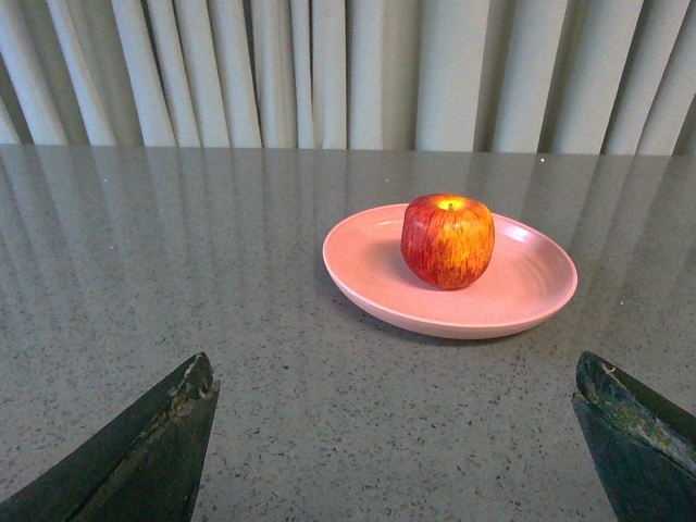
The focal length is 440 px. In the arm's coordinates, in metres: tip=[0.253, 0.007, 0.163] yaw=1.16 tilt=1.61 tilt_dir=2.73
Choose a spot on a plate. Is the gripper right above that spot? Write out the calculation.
Plate: at (523, 293)
Where the gripper would land: below the image
Gap right in the image ≈ 0.129 m
Gap up in the image ≈ 0.202 m
Image right, in the arm's axes = (cos(yaw), sin(yaw)) = (cos(1.16), sin(1.16)) = (0.399, 0.917)
Image up, in the arm's axes = (-sin(yaw), cos(yaw)) = (-0.917, 0.399)
Move = gap right × image right + gap up × image up = 0.129 × (0.399, 0.917) + 0.202 × (-0.917, 0.399) = (-0.134, 0.199) m
Goal = tip + move = (0.253, 0.007) + (-0.134, 0.199) = (0.119, 0.206) m
Length of the move = √((-0.134)² + 0.199²) = 0.240 m
Lined up (within 0.02 m)? 0.240 ≥ 0.02, so no
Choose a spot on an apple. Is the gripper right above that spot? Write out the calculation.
Apple: at (446, 239)
Where the gripper would land: below the image
Gap right in the image ≈ 0.060 m
Gap up in the image ≈ 0.186 m
Image right, in the arm's axes = (cos(yaw), sin(yaw)) = (cos(1.16), sin(1.16)) = (0.399, 0.917)
Image up, in the arm's axes = (-sin(yaw), cos(yaw)) = (-0.917, 0.399)
Move = gap right × image right + gap up × image up = 0.060 × (0.399, 0.917) + 0.186 × (-0.917, 0.399) = (-0.147, 0.129) m
Goal = tip + move = (0.253, 0.007) + (-0.147, 0.129) = (0.106, 0.136) m
Length of the move = √((-0.147)² + 0.129²) = 0.196 m
Lined up (within 0.02 m)? 0.196 ≥ 0.02, so no
